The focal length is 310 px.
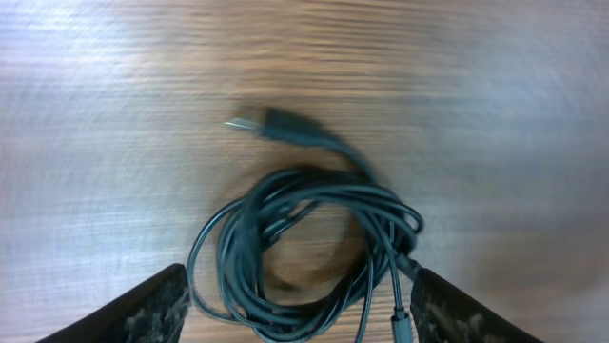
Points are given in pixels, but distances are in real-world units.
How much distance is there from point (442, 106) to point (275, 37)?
87 millimetres

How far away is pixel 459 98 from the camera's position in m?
0.152

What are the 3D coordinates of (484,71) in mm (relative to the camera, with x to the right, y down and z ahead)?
(87, -49, 149)

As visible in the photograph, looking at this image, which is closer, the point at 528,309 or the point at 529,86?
the point at 529,86

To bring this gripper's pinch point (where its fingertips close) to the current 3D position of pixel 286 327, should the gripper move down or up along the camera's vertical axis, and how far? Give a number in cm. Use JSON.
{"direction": "down", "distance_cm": 5.5}

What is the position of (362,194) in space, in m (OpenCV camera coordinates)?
(0.028, 0.011, 0.155)

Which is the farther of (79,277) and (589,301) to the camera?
(589,301)

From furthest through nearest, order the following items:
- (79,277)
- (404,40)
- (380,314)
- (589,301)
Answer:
(589,301) > (380,314) > (79,277) > (404,40)

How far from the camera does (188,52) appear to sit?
129 millimetres

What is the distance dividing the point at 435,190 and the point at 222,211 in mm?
116

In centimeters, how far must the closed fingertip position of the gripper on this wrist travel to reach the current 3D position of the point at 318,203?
7.0

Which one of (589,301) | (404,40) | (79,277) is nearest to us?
(404,40)

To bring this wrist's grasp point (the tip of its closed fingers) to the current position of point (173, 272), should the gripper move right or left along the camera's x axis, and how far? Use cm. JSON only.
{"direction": "left", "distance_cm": 3.6}

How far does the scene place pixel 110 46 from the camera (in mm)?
124

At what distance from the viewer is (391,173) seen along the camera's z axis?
16.3 cm

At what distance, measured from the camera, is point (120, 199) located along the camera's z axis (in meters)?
0.149

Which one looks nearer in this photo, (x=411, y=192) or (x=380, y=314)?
(x=411, y=192)

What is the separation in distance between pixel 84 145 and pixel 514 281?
26.6 centimetres

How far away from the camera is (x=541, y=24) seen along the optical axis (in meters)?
0.144

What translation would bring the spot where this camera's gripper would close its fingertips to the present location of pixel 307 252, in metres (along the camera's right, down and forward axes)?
(0.002, 0.011, 0.080)

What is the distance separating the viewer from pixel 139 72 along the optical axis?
5.09 inches

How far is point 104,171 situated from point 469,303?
0.503 feet

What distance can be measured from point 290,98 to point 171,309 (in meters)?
0.097

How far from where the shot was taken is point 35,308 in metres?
0.166

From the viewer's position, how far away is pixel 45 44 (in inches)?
4.76

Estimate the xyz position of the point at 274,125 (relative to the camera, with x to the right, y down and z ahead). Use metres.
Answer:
(-0.014, -0.022, 0.145)

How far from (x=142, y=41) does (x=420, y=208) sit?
15.9cm
